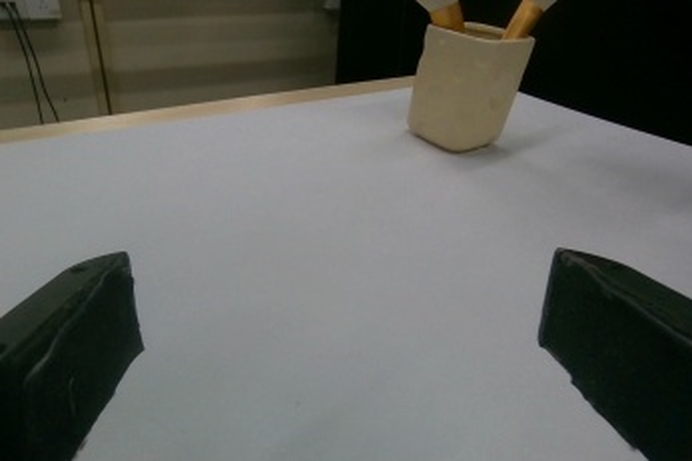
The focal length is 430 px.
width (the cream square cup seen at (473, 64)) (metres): 0.099
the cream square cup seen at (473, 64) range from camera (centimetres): 39.0
